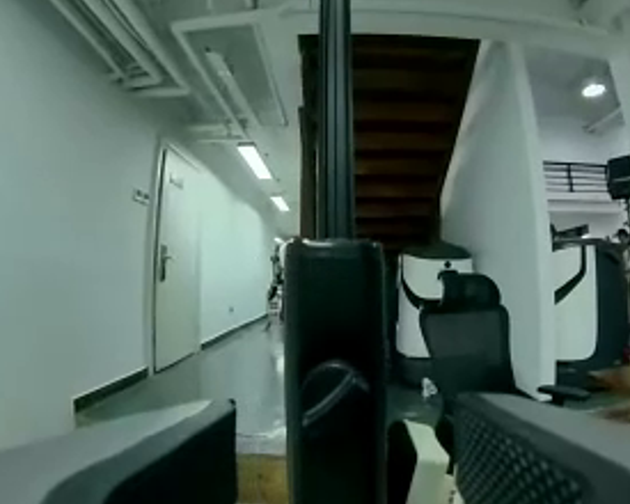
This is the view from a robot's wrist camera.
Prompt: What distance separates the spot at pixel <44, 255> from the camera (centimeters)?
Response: 167.1 cm.

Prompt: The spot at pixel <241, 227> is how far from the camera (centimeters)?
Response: 416.5 cm.

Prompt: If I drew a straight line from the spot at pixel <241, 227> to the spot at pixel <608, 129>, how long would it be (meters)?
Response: 4.564 m.

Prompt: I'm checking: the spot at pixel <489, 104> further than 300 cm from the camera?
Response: No.

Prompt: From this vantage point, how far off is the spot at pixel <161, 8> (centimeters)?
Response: 180.7 cm.

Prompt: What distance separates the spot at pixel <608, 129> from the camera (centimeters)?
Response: 309.9 cm.

